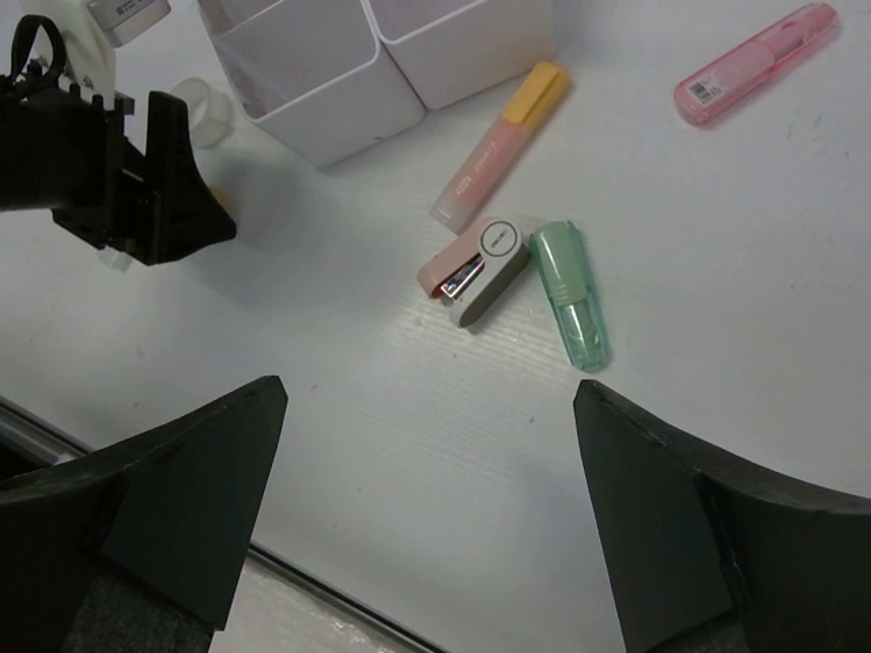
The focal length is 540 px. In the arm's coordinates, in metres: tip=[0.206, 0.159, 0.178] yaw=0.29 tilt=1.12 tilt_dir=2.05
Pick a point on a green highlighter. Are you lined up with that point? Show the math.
Green highlighter: pixel (554, 245)
Going straight down, the gripper lands at: (548, 414)
Offset right in the image ≈ 0.011 m
Offset up in the image ≈ 0.092 m
Image right, in the arm's axes = (cos(yaw), sin(yaw)) = (cos(0.29), sin(0.29)) = (0.958, 0.286)
Image up, in the arm's axes = (-sin(yaw), cos(yaw)) = (-0.286, 0.958)
Move = offset right * image right + offset up * image up = 0.011 * (0.958, 0.286) + 0.092 * (-0.286, 0.958) = (-0.016, 0.091) m
Target = tip + move = (0.206, 0.159) + (-0.016, 0.091) = (0.190, 0.250) m
Distance to move = sqrt((-0.016)^2 + 0.091^2) = 0.092 m
Lined up (within 0.02 m)? 0.092 >= 0.02, so no
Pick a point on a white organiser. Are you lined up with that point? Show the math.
White organiser: pixel (270, 44)
Going straight down, the gripper lands at: (548, 414)
Offset right in the image ≈ -0.142 m
Offset up in the image ≈ 0.219 m
Image right, in the arm's axes = (cos(yaw), sin(yaw)) = (cos(0.29), sin(0.29)) = (0.958, 0.286)
Image up, in the arm's axes = (-sin(yaw), cos(yaw)) = (-0.286, 0.958)
Move = offset right * image right + offset up * image up = -0.142 * (0.958, 0.286) + 0.219 * (-0.286, 0.958) = (-0.199, 0.169) m
Target = tip + move = (0.206, 0.159) + (-0.199, 0.169) = (0.007, 0.328) m
Distance to move = sqrt((-0.199)^2 + 0.169^2) = 0.261 m
Lined up (within 0.02 m)? 0.261 >= 0.02, so no
